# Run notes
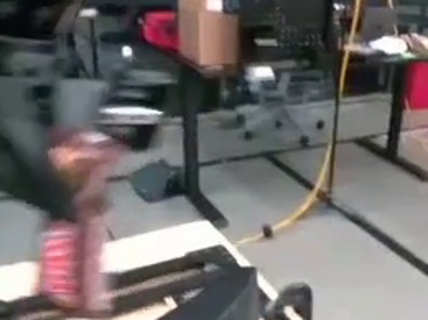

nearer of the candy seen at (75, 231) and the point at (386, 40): The candy seen at (75, 231).
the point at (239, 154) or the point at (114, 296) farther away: The point at (239, 154).
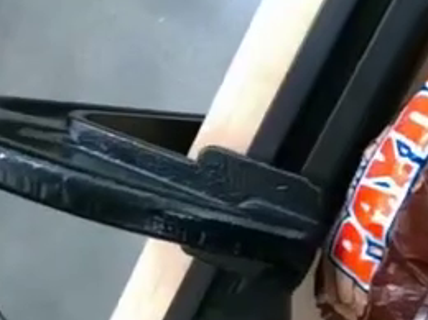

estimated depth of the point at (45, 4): 1.37 meters.
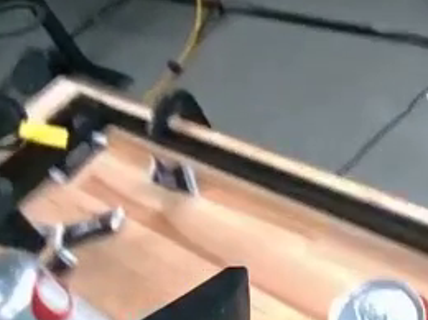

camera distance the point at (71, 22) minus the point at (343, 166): 1.57 meters.
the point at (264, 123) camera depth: 2.03 meters.
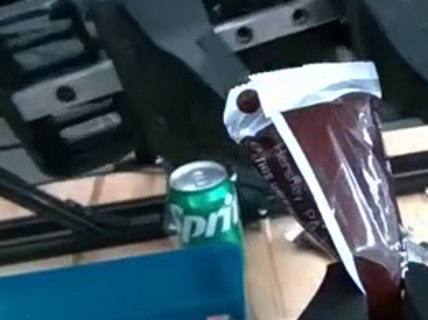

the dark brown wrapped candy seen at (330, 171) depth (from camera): 0.10 meters.
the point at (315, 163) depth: 0.10 meters.
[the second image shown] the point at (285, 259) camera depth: 0.11 meters.
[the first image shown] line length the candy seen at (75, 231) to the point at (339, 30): 2.48 meters.
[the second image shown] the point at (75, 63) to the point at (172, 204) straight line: 1.29 meters.
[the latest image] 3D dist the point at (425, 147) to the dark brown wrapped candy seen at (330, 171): 0.71 meters.
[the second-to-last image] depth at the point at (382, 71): 1.97 meters.
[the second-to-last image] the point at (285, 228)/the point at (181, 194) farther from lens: The point at (181, 194).
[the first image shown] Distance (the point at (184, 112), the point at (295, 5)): 0.80 meters.
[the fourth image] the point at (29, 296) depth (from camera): 0.54 meters.
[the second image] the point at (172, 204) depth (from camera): 0.10 meters.
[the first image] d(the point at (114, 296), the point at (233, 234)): 1.86 meters.
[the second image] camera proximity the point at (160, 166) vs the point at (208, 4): The point at (160, 166).
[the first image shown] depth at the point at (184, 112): 2.84 meters.
